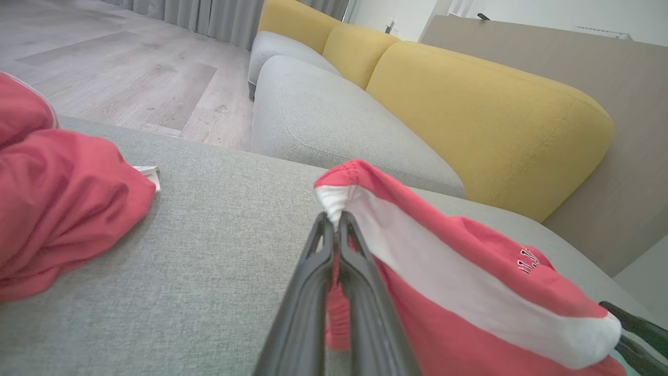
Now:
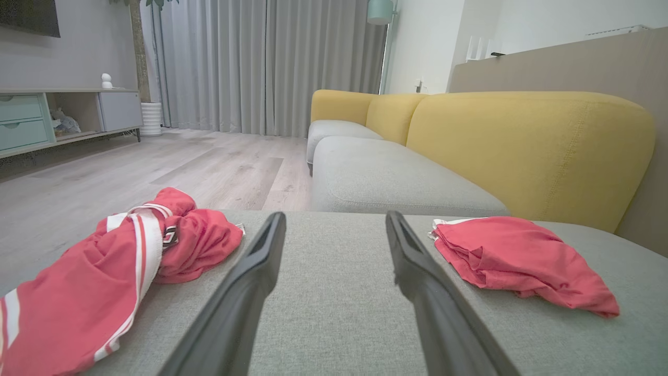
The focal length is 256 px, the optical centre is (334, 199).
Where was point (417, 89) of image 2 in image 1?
[387, 29]
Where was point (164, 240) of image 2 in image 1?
out of view
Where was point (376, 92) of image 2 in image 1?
[339, 17]
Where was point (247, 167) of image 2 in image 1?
[167, 69]
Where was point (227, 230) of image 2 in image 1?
[121, 187]
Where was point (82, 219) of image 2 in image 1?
out of view
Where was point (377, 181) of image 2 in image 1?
[346, 129]
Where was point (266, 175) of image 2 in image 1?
[193, 85]
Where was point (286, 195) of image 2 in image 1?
[217, 116]
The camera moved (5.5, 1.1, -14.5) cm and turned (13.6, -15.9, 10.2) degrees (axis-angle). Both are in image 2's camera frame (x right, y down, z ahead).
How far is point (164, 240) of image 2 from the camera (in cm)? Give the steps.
In image 1: out of view, so can't triangulate
Estimated depth ≈ 25.4 cm
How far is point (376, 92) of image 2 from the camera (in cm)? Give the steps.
In image 1: (339, 17)
Lens distortion: small
Without the rotation = (339, 17) rotated by (-13.6, 15.9, -10.2) degrees = (382, 89)
Disparity in x = 382 - 376 = 6 px, too small to triangulate
Estimated depth ≈ 358.3 cm
